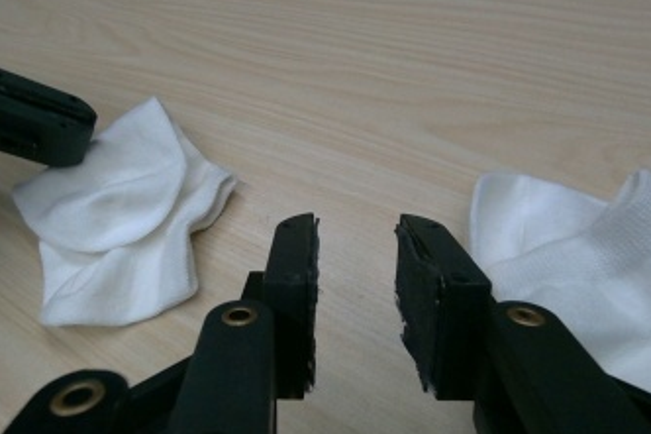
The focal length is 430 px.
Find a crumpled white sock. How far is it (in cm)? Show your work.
Pixel: (120, 213)
Endpoints: (43, 283), (217, 165)
Apparent size = sqrt((217 - 43)^2 + (283 - 165)^2) = 210 px
Physical size ≈ 8.8 cm
Distance from the camera = focal length * physical size / apparent size = 430 * 8.8 / 210 = 18.0 cm
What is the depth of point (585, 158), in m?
0.18
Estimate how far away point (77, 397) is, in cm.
5.9
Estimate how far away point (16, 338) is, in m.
0.17
